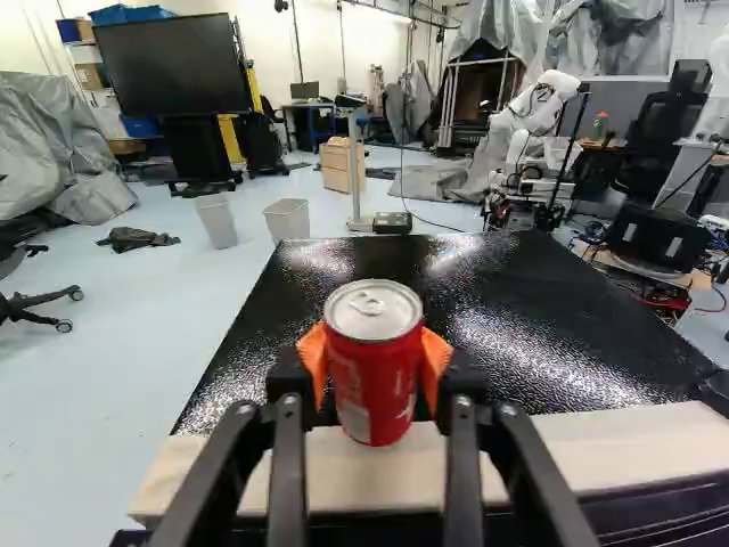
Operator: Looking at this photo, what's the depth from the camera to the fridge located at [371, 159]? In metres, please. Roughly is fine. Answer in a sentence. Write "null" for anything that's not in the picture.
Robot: null
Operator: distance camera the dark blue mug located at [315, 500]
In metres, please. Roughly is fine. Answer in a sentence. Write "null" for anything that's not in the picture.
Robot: null
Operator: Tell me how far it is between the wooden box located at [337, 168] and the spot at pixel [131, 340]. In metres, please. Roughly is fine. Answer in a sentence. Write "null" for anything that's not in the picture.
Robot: The 3D distance between the wooden box located at [337, 168] and the spot at pixel [131, 340] comes to 2.7 m.
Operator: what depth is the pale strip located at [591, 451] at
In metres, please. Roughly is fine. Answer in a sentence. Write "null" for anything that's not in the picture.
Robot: The distance from the camera to the pale strip located at [591, 451] is 0.2 m.
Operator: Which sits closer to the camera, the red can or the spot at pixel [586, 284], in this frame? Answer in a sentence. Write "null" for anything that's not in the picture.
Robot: Of the red can and the spot at pixel [586, 284], the one in front from the camera's view is the red can.
